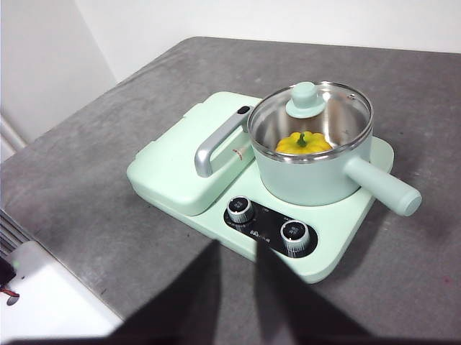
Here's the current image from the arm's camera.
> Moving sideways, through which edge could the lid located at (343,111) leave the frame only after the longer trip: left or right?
left
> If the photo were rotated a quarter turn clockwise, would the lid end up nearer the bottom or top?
bottom
